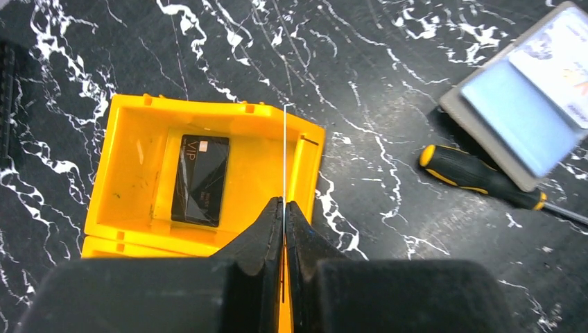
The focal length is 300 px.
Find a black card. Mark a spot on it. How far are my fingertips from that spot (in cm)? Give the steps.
Where the fingertips would meet: pixel (283, 205), depth ≈ 14.9 cm
Black card: pixel (201, 173), depth ≈ 31.0 cm
Ahead = object depth − fingertip depth = 31.0 − 14.9 = 16.1 cm
Right of the fingertips ≈ -8.8 cm
Down from the fingertips ≈ -1.3 cm
Distance = √(ahead² + right² + down²) = √(16.1² + (-8.8)² + (-1.3)²) = 18.4 cm
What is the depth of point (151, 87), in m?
0.33
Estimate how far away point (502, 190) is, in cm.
24.9
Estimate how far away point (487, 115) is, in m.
0.25
